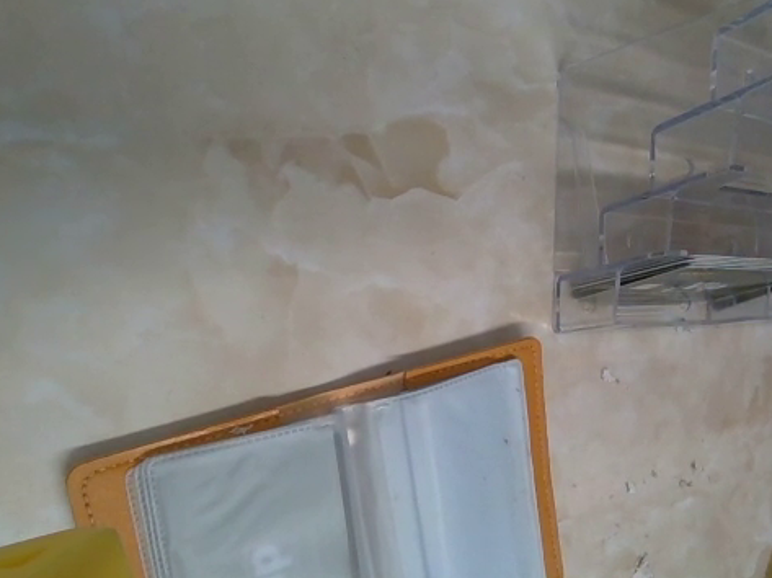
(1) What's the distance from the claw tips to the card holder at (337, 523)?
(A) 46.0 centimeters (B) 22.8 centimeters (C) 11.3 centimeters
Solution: C
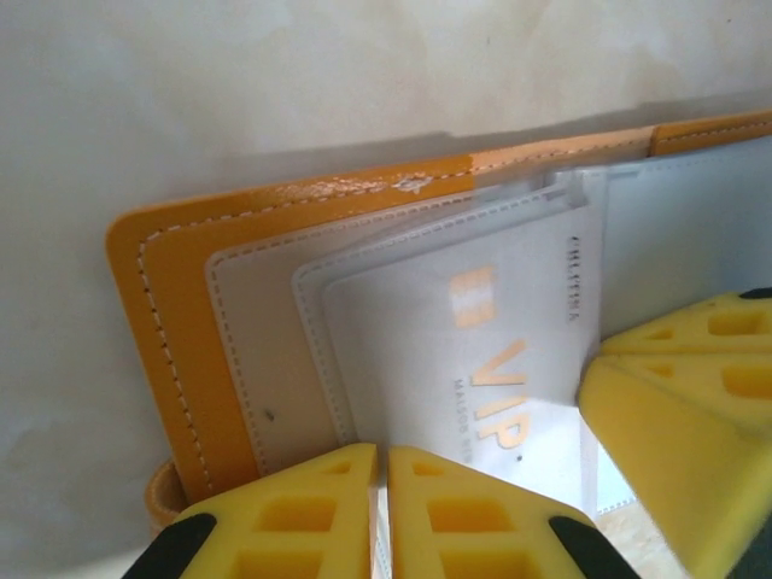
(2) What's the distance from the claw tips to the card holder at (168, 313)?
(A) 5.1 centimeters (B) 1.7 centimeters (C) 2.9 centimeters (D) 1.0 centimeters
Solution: A
